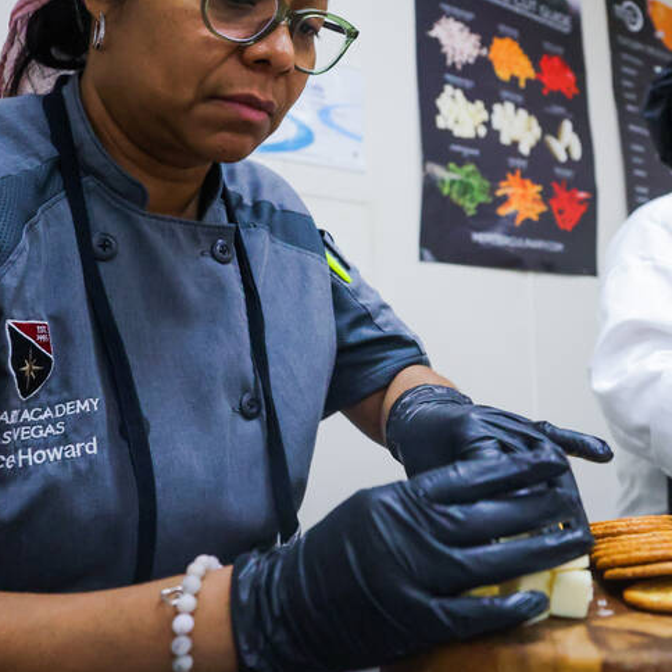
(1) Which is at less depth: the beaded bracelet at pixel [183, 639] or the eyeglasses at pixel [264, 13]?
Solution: Comparing the beaded bracelet at pixel [183, 639] with the eyeglasses at pixel [264, 13], the nearer to the camera is the beaded bracelet.
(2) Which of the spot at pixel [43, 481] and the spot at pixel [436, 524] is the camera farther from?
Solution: Depth comparison of the spot at pixel [43, 481] and the spot at pixel [436, 524]: the farther is the spot at pixel [43, 481].
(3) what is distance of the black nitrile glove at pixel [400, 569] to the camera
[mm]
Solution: The black nitrile glove at pixel [400, 569] has a depth from the camera of 448 millimetres.
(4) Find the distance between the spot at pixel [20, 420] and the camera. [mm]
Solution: The spot at pixel [20, 420] sits 542 millimetres from the camera.
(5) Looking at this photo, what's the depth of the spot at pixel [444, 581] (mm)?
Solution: Seen from the camera, the spot at pixel [444, 581] lies at a depth of 450 millimetres.
